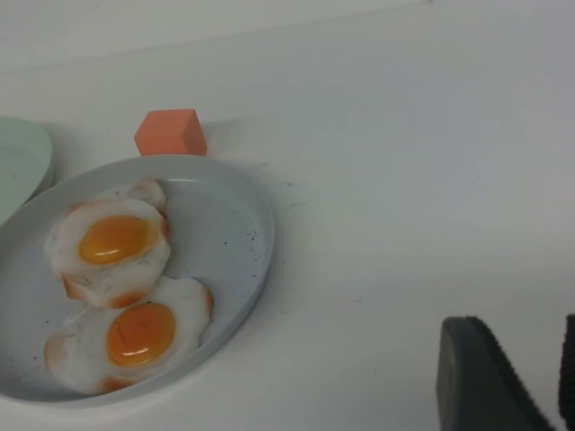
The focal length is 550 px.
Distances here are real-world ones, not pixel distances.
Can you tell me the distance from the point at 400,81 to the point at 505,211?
0.16 metres

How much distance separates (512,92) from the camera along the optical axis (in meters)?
0.40

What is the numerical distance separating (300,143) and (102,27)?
270 millimetres

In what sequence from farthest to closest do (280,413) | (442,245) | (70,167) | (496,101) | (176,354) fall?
(70,167), (496,101), (442,245), (176,354), (280,413)

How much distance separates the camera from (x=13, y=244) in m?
0.36

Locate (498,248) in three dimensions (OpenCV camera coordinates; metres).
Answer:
(0.115, 0.018, 0.299)

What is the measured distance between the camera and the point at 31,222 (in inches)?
14.58

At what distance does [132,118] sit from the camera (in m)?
0.47

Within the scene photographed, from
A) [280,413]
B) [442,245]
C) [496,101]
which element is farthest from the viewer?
[496,101]

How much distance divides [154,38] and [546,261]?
0.42 metres

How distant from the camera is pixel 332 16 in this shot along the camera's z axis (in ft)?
1.75

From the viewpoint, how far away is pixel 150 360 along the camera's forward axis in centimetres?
27.8

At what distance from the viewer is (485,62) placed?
43.3 cm

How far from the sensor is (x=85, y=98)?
50.8 cm

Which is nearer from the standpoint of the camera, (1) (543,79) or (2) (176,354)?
(2) (176,354)

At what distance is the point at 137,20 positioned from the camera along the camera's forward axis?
21.22 inches

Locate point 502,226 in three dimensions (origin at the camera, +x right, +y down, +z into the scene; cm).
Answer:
(12.2, 0.6, 31.0)

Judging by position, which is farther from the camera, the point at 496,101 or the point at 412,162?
the point at 496,101

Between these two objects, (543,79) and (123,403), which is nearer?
(123,403)

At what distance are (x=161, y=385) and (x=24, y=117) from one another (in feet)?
1.11

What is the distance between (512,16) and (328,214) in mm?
275

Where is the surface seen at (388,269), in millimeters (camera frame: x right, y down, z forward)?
(56, 30, 303)

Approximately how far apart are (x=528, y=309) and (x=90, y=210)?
0.27 meters
